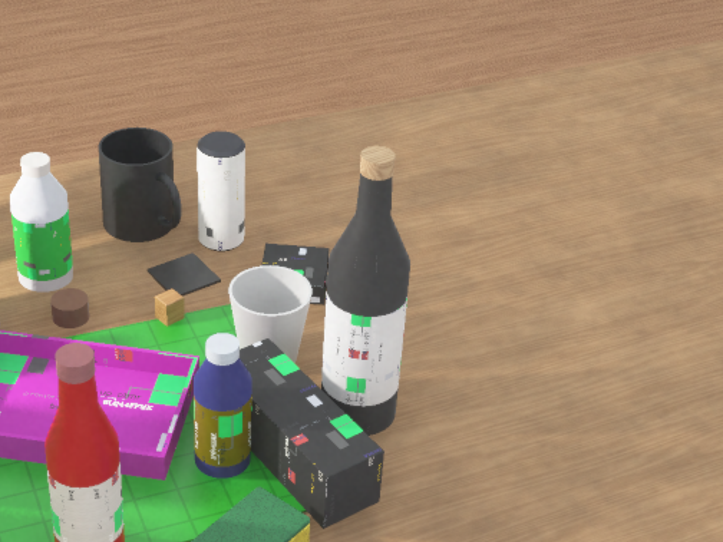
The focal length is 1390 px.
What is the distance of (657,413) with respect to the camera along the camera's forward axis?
1.424 meters

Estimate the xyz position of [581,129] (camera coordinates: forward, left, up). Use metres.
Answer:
(1.879, -0.295, 0.189)

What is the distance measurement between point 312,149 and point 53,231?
426 millimetres

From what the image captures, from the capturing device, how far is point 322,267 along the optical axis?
5.079 ft

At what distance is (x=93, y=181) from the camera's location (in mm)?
1707

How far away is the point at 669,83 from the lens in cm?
199.8

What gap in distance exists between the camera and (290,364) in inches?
52.90

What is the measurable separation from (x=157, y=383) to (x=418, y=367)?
27.2cm

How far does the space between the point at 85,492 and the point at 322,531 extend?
238mm

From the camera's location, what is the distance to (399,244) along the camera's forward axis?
1.269 meters

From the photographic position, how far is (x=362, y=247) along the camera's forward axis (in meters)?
1.252

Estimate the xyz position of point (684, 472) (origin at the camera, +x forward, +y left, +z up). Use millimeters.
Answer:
(1357, -314, -196)

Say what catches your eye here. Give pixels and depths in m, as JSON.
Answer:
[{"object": "block", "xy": [169, 307], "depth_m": 1.471}, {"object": "bottle", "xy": [83, 473], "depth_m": 1.119}]

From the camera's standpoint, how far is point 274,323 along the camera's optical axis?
1.378 m
